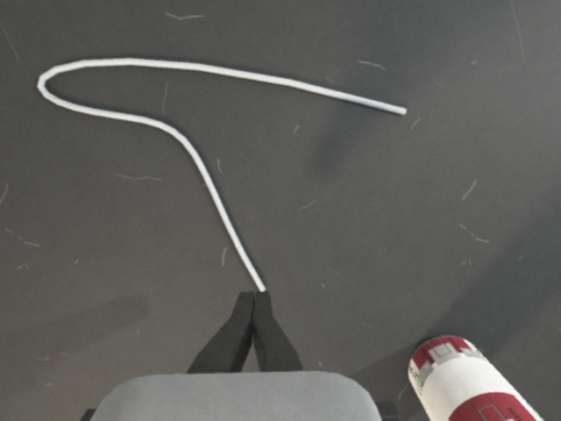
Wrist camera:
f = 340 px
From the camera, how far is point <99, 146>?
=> About 0.215 metres
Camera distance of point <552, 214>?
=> About 0.226 metres
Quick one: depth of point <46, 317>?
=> About 0.240 metres
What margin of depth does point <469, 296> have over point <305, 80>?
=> About 0.032 metres
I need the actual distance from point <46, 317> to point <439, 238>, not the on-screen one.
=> About 0.281 metres
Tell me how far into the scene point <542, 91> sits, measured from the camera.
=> About 0.209 metres
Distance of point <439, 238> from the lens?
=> About 0.229 metres
